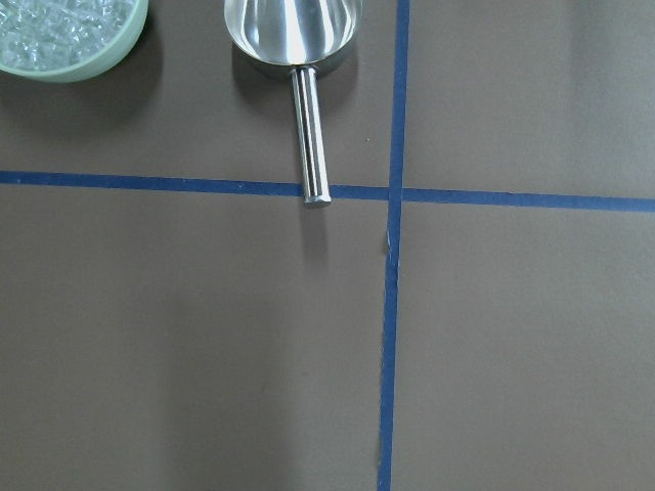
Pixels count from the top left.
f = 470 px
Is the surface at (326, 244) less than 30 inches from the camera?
yes
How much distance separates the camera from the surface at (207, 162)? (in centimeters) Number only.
36.1
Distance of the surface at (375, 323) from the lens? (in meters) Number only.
0.355
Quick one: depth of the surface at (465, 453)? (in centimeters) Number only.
35.0
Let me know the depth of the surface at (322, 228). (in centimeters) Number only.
35.9
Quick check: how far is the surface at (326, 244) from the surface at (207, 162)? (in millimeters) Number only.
111
